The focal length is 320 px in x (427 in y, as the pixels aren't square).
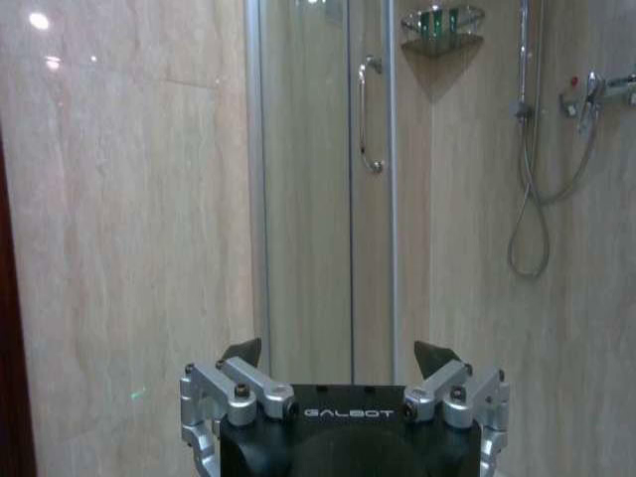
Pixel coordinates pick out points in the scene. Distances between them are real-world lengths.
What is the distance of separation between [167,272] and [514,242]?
112.8 cm

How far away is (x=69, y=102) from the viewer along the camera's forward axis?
0.675m

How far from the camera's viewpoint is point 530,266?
1120 millimetres

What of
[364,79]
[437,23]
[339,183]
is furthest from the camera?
[437,23]

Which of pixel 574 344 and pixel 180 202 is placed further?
pixel 574 344

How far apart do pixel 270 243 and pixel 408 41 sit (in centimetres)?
83.0

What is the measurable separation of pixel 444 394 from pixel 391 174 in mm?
482

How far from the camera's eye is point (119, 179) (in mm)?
731

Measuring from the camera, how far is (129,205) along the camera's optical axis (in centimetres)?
74.4

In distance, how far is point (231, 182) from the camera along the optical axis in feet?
2.876

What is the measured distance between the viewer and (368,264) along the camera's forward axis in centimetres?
62.1

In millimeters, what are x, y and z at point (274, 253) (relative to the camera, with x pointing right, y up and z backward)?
(-134, -24, -936)

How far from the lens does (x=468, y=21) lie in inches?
47.37

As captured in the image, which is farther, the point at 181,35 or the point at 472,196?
the point at 472,196

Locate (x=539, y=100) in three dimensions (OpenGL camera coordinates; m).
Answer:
(0.722, 0.352, -1.069)

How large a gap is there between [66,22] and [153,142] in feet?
0.749

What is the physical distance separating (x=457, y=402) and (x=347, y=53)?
57.3cm

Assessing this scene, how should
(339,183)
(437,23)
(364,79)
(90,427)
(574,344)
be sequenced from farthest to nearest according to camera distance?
(437,23) > (574,344) > (90,427) > (339,183) > (364,79)

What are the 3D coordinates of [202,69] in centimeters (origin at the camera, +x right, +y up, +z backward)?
(-30.1, 32.9, -81.9)

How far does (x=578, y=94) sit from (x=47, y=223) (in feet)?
4.645

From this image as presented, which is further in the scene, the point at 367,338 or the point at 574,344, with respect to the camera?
the point at 574,344

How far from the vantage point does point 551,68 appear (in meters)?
1.040

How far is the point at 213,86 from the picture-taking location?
2.746 feet
